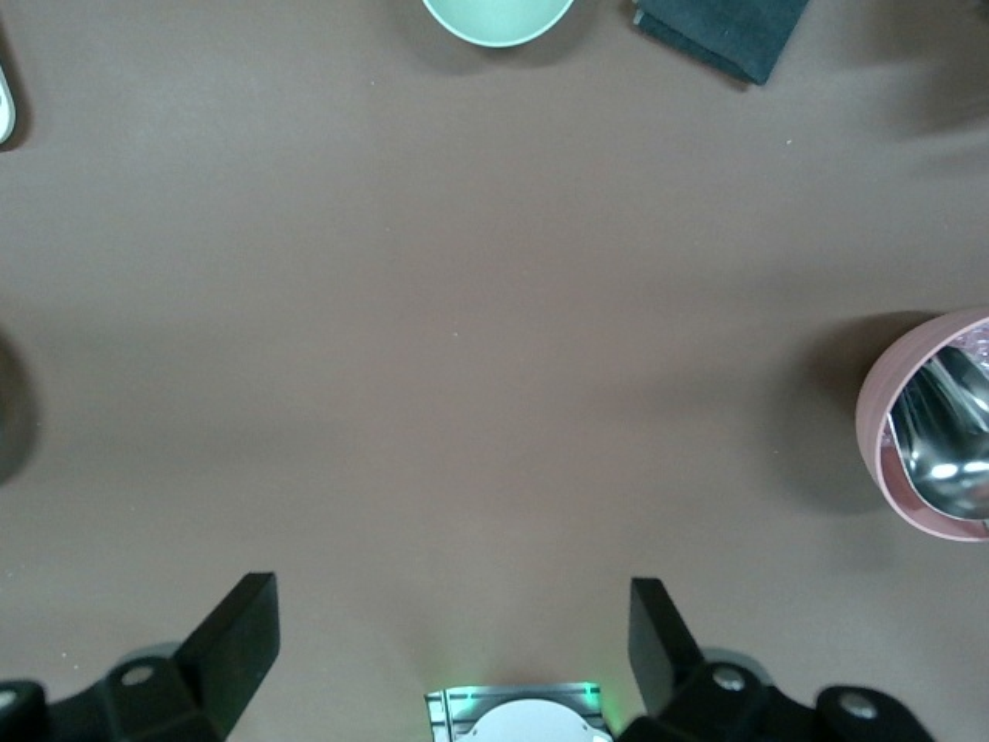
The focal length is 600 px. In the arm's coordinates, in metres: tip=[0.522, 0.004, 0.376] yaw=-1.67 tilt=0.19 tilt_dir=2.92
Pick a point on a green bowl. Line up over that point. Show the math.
Green bowl: at (486, 31)
Going straight down, the gripper lands at: (491, 310)
Offset right in the image: about -0.001 m
Offset up in the image: about 0.212 m
Image right, in the arm's axes = (cos(yaw), sin(yaw)) = (cos(-1.67), sin(-1.67)) = (-0.099, -0.995)
Image up, in the arm's axes = (-sin(yaw), cos(yaw)) = (0.995, -0.099)
Move = offset right * image right + offset up * image up = -0.001 * (-0.099, -0.995) + 0.212 * (0.995, -0.099) = (0.211, -0.020) m
Target = tip + move = (0.522, 0.004) + (0.211, -0.020) = (0.733, -0.016) m
Distance to move = sqrt(0.211^2 + (-0.020)^2) = 0.212 m
Lined up before the move (within 0.02 m)? 0.212 >= 0.02, so no
